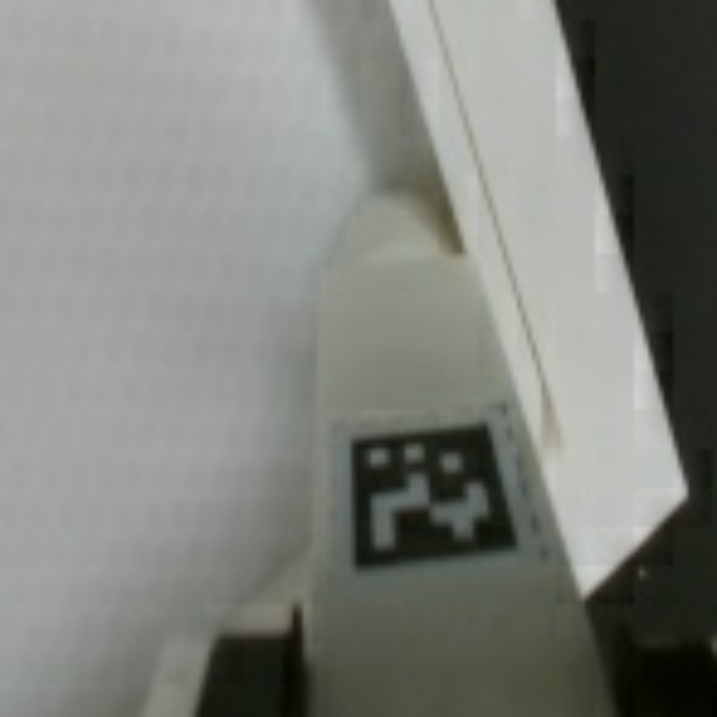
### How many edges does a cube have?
A cube has twelve edges.

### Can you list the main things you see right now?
A pale post-like piece, a white bar, a light surface, dark gripper parts

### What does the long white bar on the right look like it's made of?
It looks like painted wood or a similar smooth white board, though the blur makes it hard to be certain.

### Pixel (436, 31): less than 0.2 m from camera? Yes or no?
yes

### What is the range offset of pixel (553, 319) behind the tagged post near (431, 431), in meters? Number only.
0.052

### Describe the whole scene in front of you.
A pale, upright-looking piece with a square black-and-white marker on it rises from the bottom of the view. It overlaps or rests close to a long white bar that slants down the right side. A plain whitish surface fills the left, the area beyond the bar is dark, and the picture is rather blurry.

### What distance separates pixel (436, 119) from the camera, in meters? Number only.
0.149

